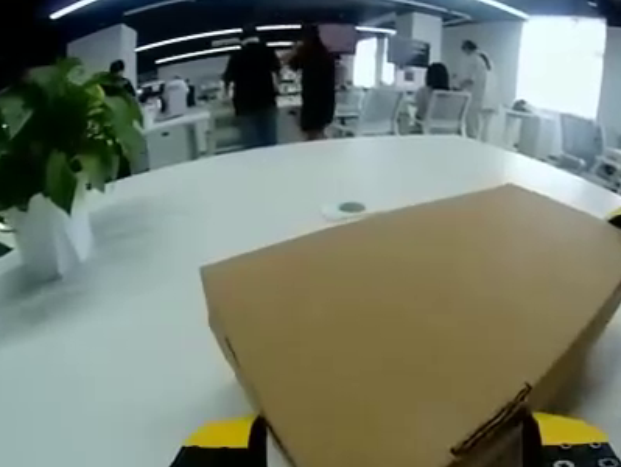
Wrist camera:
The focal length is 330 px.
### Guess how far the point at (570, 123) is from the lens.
approx. 208 centimeters

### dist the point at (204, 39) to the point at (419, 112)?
approx. 490 centimeters

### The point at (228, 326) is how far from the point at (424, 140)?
approx. 101 centimeters

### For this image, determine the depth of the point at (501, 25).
approx. 437 centimeters

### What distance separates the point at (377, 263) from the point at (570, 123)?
approx. 304 centimeters

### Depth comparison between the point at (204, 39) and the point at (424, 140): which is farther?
the point at (204, 39)

